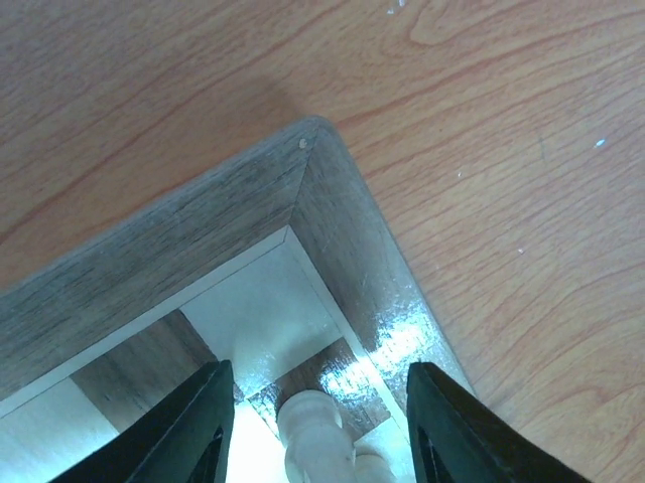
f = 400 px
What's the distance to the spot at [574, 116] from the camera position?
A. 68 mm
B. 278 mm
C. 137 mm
C
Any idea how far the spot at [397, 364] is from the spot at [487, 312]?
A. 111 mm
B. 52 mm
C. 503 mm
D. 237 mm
B
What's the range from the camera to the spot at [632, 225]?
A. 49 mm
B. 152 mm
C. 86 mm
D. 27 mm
B
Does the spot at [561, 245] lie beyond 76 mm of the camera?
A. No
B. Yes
B
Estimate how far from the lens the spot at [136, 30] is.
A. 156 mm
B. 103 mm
B
